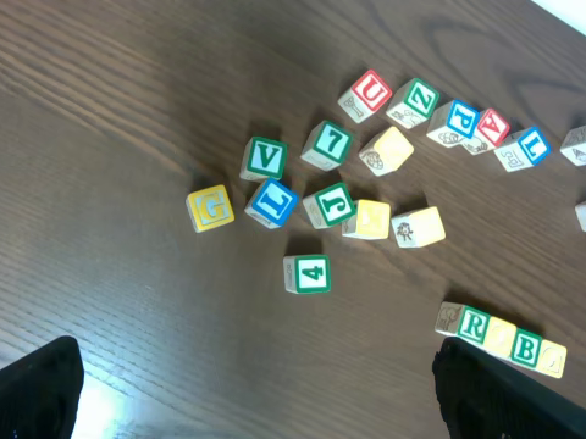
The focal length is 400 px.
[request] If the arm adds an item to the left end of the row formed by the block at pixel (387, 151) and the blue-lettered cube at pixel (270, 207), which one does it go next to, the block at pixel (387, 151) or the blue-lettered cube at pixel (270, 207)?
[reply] the blue-lettered cube
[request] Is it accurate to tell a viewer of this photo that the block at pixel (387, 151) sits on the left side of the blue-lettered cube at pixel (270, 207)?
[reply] no
